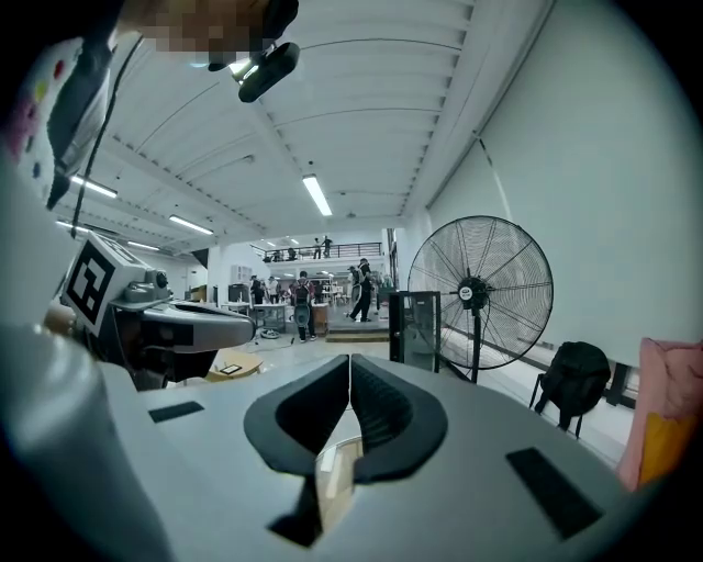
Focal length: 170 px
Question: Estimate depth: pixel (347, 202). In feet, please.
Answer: 11.1

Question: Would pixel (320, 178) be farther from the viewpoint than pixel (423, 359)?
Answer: Yes.

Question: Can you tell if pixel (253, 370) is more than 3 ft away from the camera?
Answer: Yes.

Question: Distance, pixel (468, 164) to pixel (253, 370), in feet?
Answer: 10.0

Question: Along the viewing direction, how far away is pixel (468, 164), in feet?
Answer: 4.9

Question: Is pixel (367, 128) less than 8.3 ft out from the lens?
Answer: Yes.

